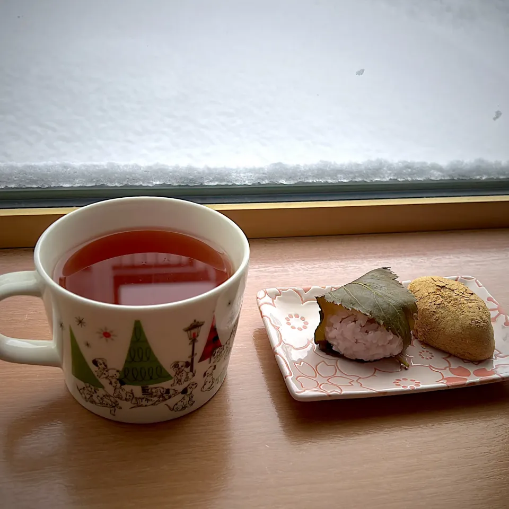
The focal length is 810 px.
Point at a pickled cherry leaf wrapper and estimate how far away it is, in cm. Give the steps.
Location: (371, 304)
Edges: (319, 309), (416, 300)
Apparent size = √((416 − 319)² + (309 − 300)²) = 97 px
Physical size ≈ 4.7 cm
Distance = focal length × physical size / apparent size = 810 × 4.7 / 97 = 39.2 cm
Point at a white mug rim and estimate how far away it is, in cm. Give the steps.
Location: (146, 307)
Edges: (33, 256), (248, 259)
Apparent size = √((248 − 33)² + (259 − 256)²) = 215 px
Physical size ≈ 8.8 cm
Distance = focal length × physical size / apparent size = 810 × 8.8 / 215 = 33.2 cm
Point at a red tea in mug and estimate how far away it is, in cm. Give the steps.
Location: (142, 268)
Edges: (55, 271), (230, 264)
Apparent size = √((230 − 55)² + (271 − 264)²) = 175 px
Physical size ≈ 7.8 cm
Distance = focal length × physical size / apparent size = 810 × 7.8 / 175 = 36.1 cm
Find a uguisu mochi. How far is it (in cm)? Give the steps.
Location: (453, 318)
Edges: (413, 280), (491, 356)
Apparent size = √((491 − 413)² + (356 − 280)²) = 109 px
Physical size ≈ 5.4 cm
Distance = focal length × physical size / apparent size = 810 × 5.4 / 109 = 40.1 cm
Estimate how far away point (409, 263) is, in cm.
49.5
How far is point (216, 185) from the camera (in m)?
0.504
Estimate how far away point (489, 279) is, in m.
0.483
